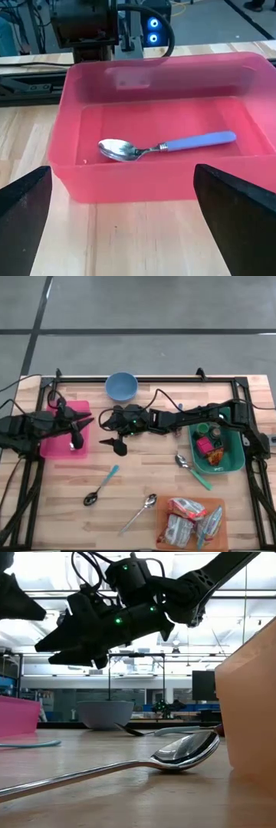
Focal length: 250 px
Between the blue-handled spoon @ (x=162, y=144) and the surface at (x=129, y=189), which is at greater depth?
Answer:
the blue-handled spoon @ (x=162, y=144)
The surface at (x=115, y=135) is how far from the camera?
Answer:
0.325 m
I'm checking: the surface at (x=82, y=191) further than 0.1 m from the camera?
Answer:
yes
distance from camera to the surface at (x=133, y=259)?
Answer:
0.212 m
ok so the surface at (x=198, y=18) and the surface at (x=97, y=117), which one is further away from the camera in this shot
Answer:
the surface at (x=198, y=18)
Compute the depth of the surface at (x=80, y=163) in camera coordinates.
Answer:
0.289 m
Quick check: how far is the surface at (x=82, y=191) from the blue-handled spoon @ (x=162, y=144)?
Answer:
0.114 m
